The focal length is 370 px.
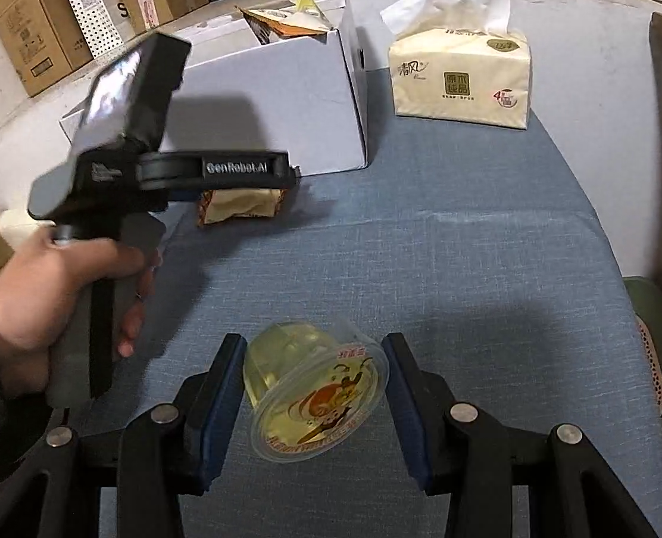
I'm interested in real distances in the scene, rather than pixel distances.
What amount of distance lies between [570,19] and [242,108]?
44.2cm

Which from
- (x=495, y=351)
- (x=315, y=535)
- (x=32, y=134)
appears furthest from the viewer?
(x=32, y=134)

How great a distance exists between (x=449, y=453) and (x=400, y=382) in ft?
0.088

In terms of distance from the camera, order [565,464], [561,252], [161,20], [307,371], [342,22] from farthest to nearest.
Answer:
[161,20] → [342,22] → [561,252] → [307,371] → [565,464]

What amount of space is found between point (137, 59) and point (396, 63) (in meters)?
0.232

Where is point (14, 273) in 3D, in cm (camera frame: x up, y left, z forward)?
(-0.5, 14.6, 12.3)

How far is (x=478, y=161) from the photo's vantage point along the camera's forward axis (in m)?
0.275

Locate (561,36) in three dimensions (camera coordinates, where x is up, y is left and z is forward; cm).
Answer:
(30.2, -31.5, 34.3)

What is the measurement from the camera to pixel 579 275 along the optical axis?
188 millimetres

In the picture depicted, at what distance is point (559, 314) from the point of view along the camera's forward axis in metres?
0.176

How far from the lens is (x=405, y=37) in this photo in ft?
0.964

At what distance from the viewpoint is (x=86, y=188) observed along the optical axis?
0.427ft

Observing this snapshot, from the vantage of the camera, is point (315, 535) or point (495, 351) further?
point (495, 351)

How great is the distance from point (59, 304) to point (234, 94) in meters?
0.199

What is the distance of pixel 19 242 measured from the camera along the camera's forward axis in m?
0.736

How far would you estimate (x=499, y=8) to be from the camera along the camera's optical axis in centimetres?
24.3

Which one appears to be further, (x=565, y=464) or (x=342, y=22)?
(x=342, y=22)

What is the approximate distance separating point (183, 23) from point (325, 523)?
28.25 inches

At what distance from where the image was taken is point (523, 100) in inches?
10.58

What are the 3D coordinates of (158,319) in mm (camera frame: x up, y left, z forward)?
(-36, 119, 232)

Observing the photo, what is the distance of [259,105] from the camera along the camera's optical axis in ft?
0.843

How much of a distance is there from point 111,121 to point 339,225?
164 mm
